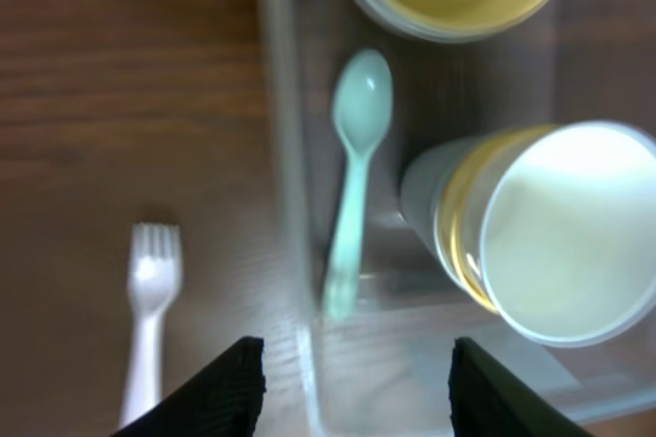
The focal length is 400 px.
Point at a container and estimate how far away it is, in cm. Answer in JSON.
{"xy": [627, 61], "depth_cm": 25.4}
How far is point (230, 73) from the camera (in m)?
0.219
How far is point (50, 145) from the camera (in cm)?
21.3
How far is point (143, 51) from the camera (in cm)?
21.0
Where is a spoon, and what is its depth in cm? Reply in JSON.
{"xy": [362, 109], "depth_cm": 22.5}
